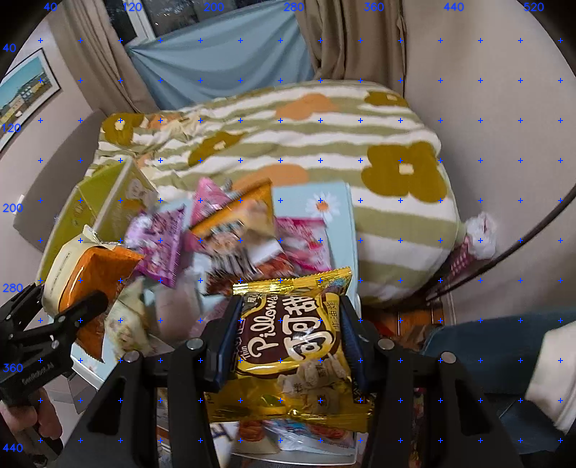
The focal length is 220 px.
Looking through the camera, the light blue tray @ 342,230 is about 30.7 cm away.
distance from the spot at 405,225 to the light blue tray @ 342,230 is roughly 29.1 cm
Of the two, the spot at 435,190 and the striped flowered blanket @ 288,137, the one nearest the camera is the spot at 435,190.
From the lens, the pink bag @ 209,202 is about 27.8 cm away.
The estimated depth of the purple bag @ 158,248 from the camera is 27.5 cm.
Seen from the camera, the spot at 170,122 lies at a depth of 93.8 cm.
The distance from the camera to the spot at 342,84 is 89.2 cm.
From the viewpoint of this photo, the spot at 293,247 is 26.7 cm away.
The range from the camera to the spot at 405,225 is 49.9 cm.
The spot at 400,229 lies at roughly 50.2 cm from the camera.
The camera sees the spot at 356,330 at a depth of 8.3 cm.
